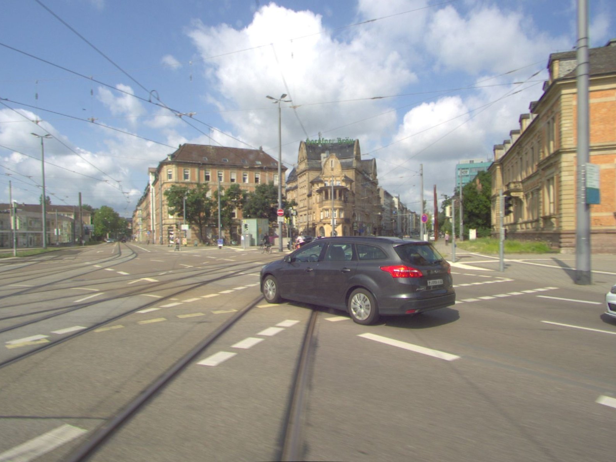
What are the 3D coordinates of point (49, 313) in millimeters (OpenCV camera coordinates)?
(-5152, 1590, 7402)

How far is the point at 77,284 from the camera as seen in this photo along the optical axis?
12.2 meters

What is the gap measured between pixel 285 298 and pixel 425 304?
2885mm

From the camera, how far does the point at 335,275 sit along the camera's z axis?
669 centimetres

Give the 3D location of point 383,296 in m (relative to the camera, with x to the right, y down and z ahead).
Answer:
(1.19, 1.00, 6.02)

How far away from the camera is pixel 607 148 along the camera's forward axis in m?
24.2

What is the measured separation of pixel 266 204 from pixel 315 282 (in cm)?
6269

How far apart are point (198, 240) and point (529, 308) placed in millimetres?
70789

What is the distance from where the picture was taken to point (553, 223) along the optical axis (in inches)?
1030

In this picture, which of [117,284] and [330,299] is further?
[117,284]

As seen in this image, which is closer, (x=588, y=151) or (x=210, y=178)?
(x=588, y=151)

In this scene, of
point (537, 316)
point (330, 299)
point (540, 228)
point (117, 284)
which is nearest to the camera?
point (330, 299)

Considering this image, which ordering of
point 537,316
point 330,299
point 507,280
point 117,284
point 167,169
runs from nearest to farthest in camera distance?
point 330,299, point 537,316, point 117,284, point 507,280, point 167,169

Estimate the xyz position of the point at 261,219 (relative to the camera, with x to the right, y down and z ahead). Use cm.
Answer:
(-746, -174, 6025)

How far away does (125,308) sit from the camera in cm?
794

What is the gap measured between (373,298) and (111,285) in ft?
30.3

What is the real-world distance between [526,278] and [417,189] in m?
20.4

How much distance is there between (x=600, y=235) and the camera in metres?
24.3

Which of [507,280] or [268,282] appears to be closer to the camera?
[268,282]

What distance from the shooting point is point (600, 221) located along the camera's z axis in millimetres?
24363

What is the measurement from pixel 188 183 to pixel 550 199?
2425 inches

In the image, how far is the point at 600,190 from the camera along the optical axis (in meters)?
24.4

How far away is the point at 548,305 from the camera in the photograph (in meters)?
8.81
